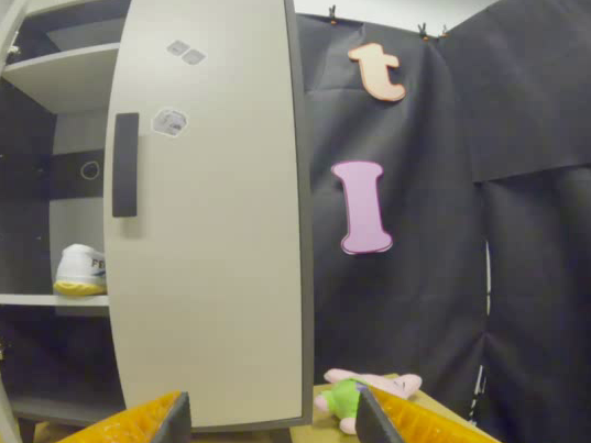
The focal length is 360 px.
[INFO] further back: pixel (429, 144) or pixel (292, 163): pixel (429, 144)
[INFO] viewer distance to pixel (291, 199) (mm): 454
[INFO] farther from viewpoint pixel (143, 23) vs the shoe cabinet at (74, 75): shoe cabinet at (74, 75)
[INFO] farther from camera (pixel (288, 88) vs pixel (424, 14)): pixel (424, 14)
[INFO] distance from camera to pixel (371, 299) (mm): 1006
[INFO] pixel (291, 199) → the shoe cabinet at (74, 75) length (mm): 508
